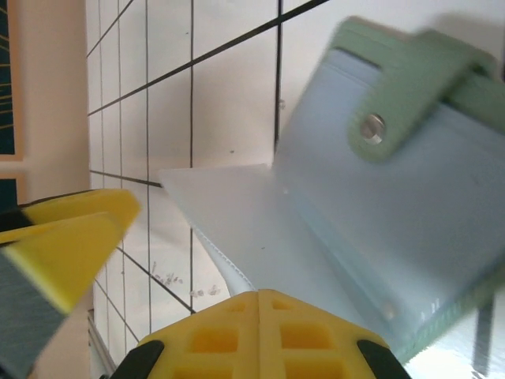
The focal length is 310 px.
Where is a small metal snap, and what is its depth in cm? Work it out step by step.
Position in the image: (372, 129)
Opposite edges: (368, 143), (376, 115)
Size in the image = sqrt((376 - 368)^2 + (143 - 115)^2) = 29 px
True size ≈ 1.1 cm
Distance = focal length * true size / size in the image = 310 * 1.1 / 29 = 11.8 cm
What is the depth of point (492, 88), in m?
0.09
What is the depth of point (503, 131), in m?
0.09
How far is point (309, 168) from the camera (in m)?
0.15
